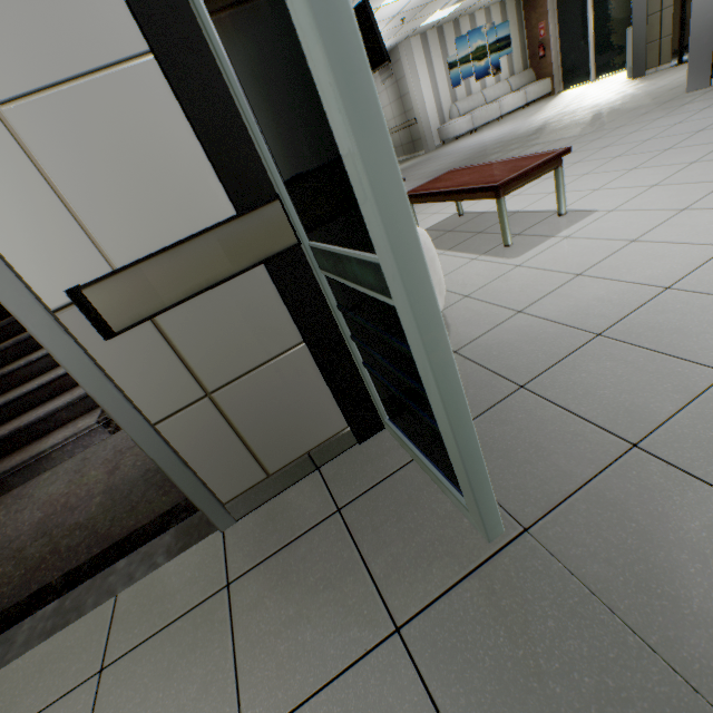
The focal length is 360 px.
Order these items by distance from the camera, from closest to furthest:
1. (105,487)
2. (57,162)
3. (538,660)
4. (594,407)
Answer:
(538,660), (57,162), (594,407), (105,487)

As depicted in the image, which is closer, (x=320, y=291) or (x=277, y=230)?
(x=277, y=230)

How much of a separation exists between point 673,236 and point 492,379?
1.64m

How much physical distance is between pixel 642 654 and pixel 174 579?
160cm

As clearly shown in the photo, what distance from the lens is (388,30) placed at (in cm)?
942

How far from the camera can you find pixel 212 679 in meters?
1.13

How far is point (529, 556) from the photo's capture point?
42.4 inches

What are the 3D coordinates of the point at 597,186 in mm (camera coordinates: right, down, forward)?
(2361, -1663, 3490)

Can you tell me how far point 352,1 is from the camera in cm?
648

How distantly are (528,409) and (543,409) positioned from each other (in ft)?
0.18

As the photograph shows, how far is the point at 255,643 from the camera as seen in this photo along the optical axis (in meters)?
1.17

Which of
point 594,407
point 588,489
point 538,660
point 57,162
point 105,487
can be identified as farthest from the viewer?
point 105,487

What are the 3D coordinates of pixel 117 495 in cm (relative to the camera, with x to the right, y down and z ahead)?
(-146, 85, 218)

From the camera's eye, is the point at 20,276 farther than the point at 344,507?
No

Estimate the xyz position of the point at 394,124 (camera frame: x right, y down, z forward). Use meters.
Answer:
(1.50, -9.06, 13.90)

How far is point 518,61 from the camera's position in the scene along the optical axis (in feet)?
43.1

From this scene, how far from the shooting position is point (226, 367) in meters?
1.40

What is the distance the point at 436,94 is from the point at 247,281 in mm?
14485

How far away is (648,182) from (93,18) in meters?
3.95

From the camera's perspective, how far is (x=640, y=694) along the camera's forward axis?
2.56ft

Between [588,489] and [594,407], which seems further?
[594,407]

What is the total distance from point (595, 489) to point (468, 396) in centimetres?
67

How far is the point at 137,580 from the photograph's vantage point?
1567 millimetres
